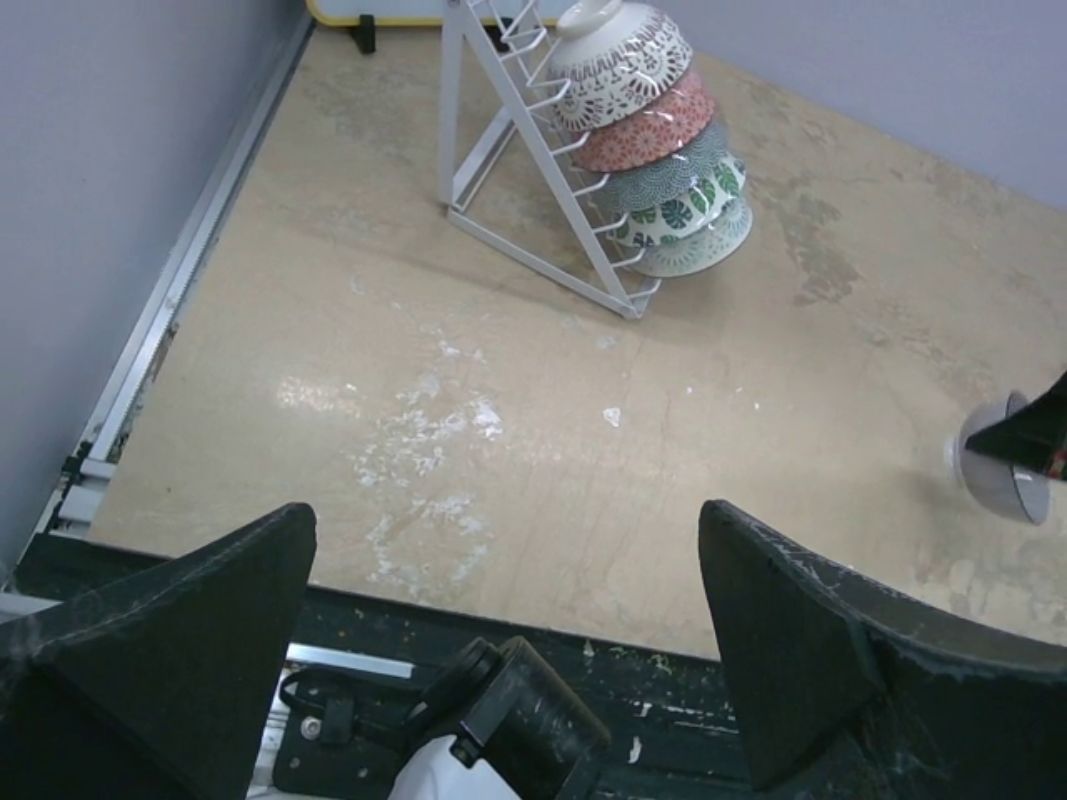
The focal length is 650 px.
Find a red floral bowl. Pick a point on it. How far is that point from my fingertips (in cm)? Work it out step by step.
Where the fingertips would meet: pixel (505, 515), depth ~ 14.8 cm
Red floral bowl: pixel (669, 124), depth ~ 46.0 cm
Ahead = object depth - fingertip depth = 46.0 - 14.8 = 31.2 cm
Right of the fingertips ~ 9.9 cm
Down from the fingertips ~ -22.6 cm
Total distance = sqrt(ahead**2 + right**2 + down**2) = sqrt(31.2**2 + 9.9**2 + (-22.6)**2) = 39.8 cm
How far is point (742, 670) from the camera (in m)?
0.117
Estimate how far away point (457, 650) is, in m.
0.444
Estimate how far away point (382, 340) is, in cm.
50.7
